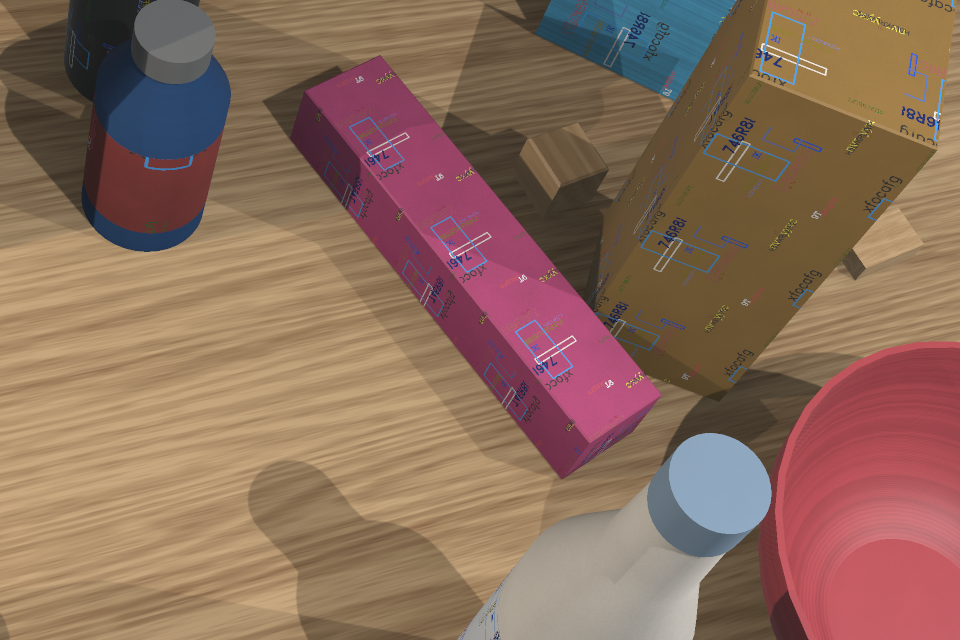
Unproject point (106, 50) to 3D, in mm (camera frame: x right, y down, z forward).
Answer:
(-156, -112, 710)

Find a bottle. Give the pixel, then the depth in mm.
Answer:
(155, 129), 647 mm

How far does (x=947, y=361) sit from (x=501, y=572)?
20.8 cm

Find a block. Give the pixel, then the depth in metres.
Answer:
(883, 245), 0.815 metres

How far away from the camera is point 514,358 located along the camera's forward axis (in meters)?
0.702

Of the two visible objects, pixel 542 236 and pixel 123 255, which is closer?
pixel 123 255

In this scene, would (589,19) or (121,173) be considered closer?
(121,173)

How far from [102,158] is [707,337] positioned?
0.260m

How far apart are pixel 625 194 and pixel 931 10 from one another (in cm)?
17.3

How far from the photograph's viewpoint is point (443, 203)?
0.725 metres

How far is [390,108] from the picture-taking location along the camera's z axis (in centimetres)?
74.2

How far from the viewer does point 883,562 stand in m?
0.737

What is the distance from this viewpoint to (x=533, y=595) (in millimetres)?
528

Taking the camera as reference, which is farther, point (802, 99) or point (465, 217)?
point (465, 217)

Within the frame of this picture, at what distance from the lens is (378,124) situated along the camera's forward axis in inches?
28.98

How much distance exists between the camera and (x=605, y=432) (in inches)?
27.24

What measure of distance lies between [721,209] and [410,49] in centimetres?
22.2

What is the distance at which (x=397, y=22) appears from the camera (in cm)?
81.6

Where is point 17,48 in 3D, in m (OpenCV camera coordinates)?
(-0.204, -0.120, 0.750)
